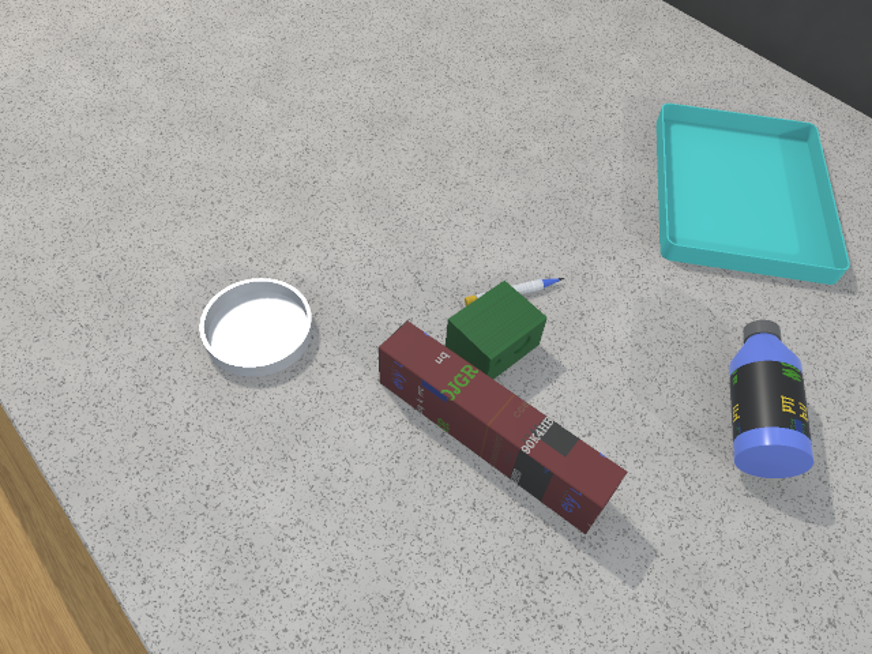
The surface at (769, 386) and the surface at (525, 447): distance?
0.206m
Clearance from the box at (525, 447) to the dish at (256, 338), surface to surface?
0.073m
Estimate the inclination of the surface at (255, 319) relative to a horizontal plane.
0 degrees
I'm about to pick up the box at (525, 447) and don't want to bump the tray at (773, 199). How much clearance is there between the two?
0.255m
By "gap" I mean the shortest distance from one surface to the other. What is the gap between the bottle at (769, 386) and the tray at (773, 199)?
0.092m
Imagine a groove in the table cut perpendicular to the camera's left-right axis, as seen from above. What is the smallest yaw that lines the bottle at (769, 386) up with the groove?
7 degrees
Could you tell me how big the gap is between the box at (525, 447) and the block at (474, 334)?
0.021m
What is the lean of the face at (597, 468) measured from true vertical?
90 degrees
